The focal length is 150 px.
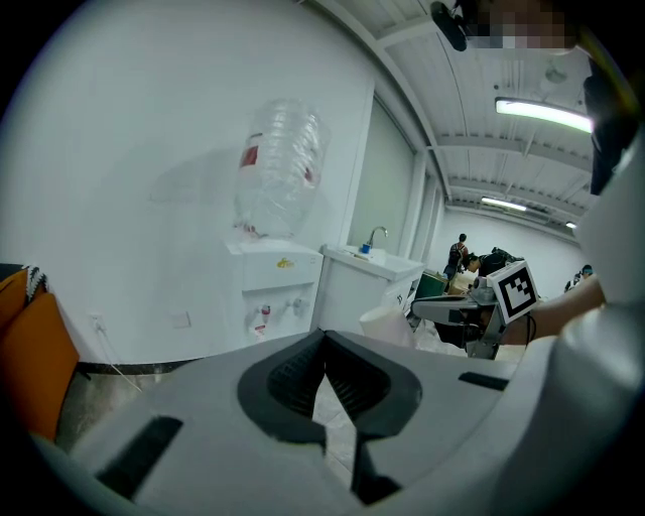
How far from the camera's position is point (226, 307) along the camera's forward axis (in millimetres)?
422

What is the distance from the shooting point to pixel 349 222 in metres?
1.170

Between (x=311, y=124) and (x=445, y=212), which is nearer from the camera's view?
(x=311, y=124)

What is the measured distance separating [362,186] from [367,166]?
233 mm

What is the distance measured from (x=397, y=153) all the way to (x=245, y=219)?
2257mm

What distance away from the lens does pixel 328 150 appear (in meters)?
0.863

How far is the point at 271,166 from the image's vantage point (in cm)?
37.6

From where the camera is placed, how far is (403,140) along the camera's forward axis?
1.807 m

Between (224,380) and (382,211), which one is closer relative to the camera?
(224,380)

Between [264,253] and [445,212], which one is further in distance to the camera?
[445,212]

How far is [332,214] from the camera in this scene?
40.55 inches

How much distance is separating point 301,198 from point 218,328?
805mm

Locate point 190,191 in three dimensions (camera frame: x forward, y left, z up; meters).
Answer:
(0.483, 0.547, 0.272)

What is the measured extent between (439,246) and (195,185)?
17.028 feet

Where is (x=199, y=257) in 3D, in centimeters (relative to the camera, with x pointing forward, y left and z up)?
(57.1, 55.6, 0.1)

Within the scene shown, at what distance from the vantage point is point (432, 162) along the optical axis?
7.876 ft

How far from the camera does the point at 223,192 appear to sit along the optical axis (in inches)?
22.42

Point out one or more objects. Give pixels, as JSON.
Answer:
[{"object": "cup", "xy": [388, 326]}]
